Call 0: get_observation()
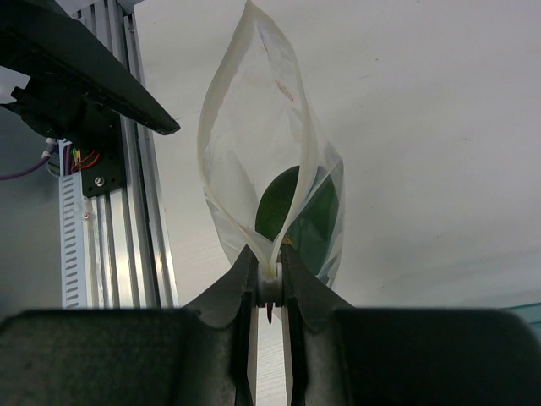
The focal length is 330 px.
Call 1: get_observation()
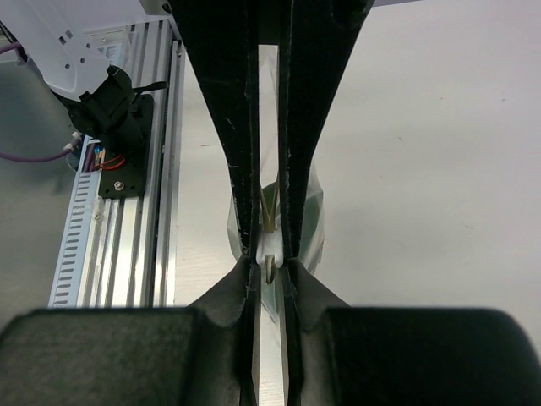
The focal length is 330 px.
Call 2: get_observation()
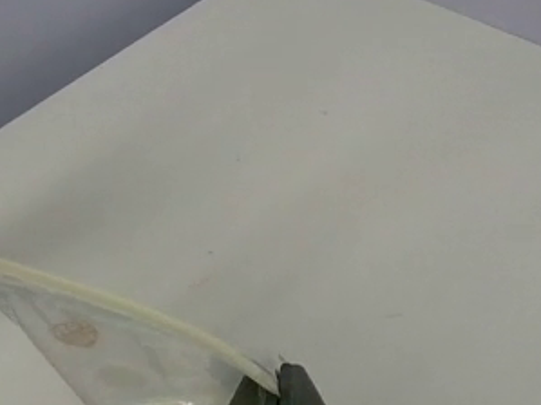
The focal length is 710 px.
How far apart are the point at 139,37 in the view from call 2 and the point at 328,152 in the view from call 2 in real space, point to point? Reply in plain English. Estimated: 35.8 centimeters.
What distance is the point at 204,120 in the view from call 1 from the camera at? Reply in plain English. Its depth is about 55.5 centimeters.
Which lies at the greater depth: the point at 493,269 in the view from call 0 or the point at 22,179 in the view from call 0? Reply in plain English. The point at 22,179 in the view from call 0, it's more distant.
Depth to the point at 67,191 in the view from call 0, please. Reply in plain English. Roughly 51.1 centimeters from the viewpoint.
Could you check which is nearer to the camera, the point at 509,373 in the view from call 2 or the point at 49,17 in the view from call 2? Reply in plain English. I'd say the point at 509,373 in the view from call 2.
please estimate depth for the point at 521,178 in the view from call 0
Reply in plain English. Looks like 36.0 centimeters.
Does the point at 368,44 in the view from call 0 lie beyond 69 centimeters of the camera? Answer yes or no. No
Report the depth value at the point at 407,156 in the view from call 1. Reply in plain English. Maybe 48.9 centimeters.
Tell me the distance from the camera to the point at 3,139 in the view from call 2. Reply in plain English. 74.6 centimeters.
